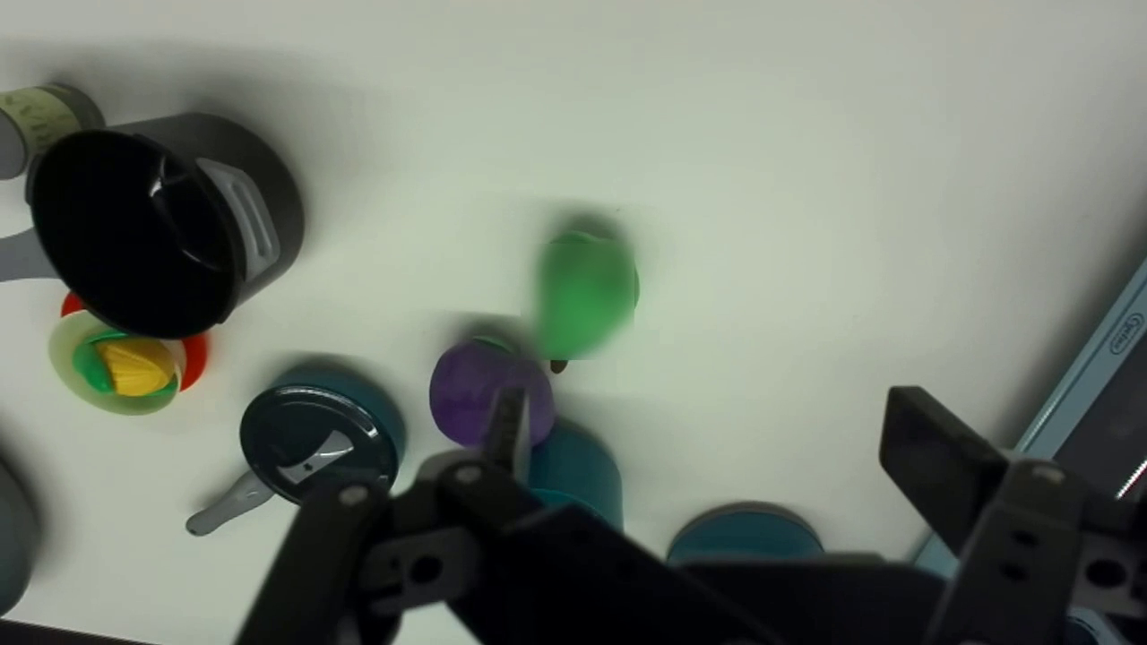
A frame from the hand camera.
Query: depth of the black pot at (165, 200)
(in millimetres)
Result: Depth: 411 millimetres.
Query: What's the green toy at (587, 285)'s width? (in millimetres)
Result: About 58 millimetres, judging by the image.
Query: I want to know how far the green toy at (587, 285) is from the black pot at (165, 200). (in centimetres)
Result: approx 27.3 centimetres
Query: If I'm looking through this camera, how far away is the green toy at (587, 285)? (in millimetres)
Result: Maybe 367 millimetres.
